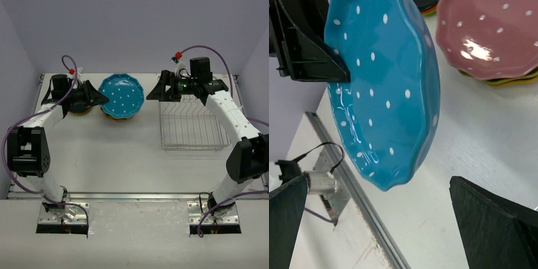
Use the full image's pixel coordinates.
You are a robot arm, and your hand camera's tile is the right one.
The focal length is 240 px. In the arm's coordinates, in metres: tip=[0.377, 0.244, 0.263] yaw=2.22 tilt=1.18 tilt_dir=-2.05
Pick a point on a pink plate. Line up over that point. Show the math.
Pink plate: pixel (499, 33)
Going straight down, the gripper lands at: (518, 179)
Error right in the image: about 0.010 m, ignoring height (the point only appears left of the landing spot because of the viewpoint)
Error up in the image: about 0.196 m
Image right, in the arm's axes = (cos(yaw), sin(yaw)) = (cos(2.22), sin(2.22)) = (-0.605, 0.797)
Image up, in the arm's axes = (-sin(yaw), cos(yaw)) = (-0.797, -0.605)
Move = error right * image right + error up * image up = 0.010 * (-0.605, 0.797) + 0.196 * (-0.797, -0.605) = (-0.162, -0.111) m
Target = tip + move = (0.377, 0.244) + (-0.162, -0.111) = (0.215, 0.133) m
Distance to move = sqrt((-0.162)^2 + (-0.111)^2) = 0.196 m
Lined up before the move (within 0.02 m)? 0.196 >= 0.02, so no
